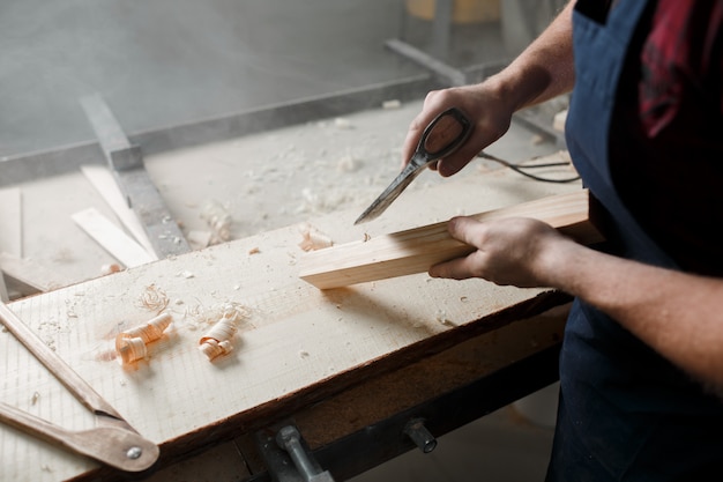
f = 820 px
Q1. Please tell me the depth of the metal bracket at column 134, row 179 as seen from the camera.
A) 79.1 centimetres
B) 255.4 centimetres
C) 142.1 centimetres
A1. C

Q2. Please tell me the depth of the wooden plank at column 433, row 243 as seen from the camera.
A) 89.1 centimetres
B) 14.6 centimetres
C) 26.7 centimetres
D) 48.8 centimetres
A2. A

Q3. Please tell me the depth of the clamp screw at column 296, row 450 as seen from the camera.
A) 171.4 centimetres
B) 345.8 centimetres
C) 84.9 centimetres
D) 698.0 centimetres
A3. C

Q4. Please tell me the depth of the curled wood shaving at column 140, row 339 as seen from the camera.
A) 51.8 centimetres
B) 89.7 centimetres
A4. B

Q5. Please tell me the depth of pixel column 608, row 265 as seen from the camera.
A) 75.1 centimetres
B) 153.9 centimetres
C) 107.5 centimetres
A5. A

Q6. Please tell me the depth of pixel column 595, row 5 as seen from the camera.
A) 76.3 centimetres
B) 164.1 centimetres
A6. A

